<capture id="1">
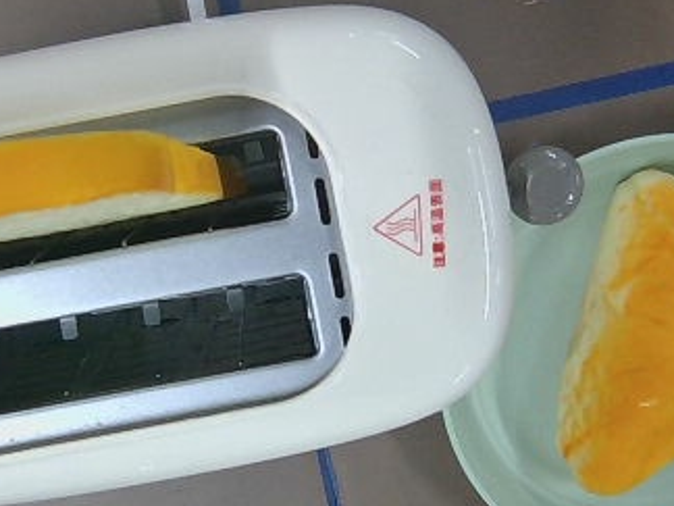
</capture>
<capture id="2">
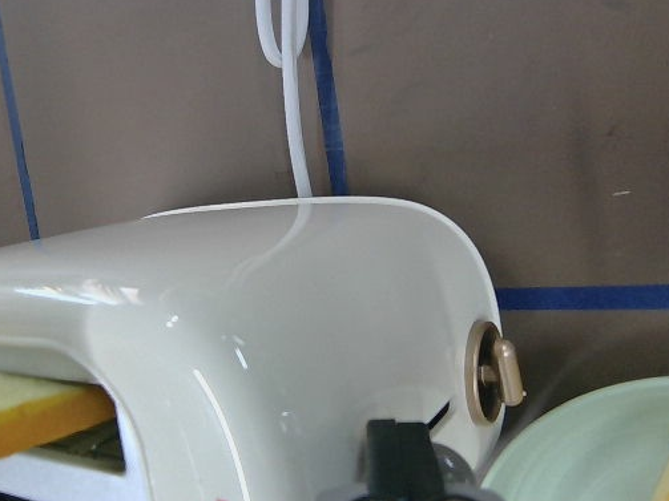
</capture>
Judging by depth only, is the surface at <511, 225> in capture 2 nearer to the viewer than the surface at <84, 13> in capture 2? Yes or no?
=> Yes
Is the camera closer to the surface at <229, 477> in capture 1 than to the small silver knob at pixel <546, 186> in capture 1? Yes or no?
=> No
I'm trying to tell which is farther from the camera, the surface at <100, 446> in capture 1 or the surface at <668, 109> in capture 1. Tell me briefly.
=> I think the surface at <668, 109> in capture 1.
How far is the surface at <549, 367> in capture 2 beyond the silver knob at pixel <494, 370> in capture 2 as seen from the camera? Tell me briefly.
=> Approximately 3.6 cm.
